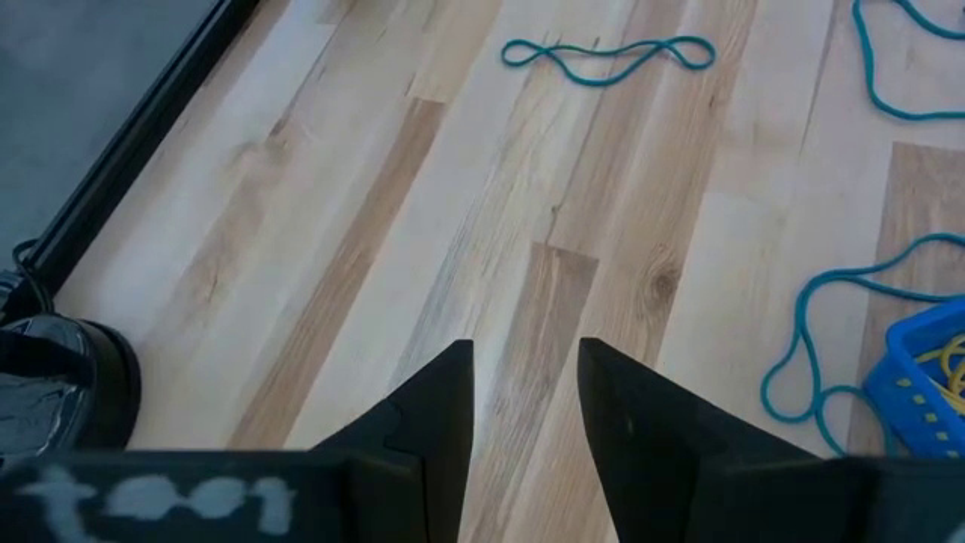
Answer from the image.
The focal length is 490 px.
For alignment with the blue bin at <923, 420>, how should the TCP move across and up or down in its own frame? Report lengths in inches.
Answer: right 6.2 in and down 2.4 in
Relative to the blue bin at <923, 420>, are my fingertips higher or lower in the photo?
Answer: higher
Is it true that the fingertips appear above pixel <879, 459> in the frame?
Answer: yes
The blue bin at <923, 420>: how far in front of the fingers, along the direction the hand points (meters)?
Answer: 0.060 m
